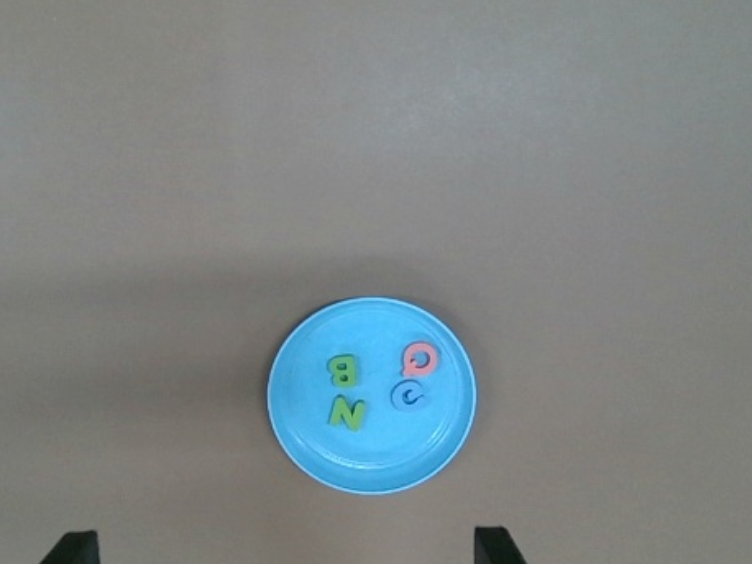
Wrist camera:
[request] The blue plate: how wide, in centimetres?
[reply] 19.7
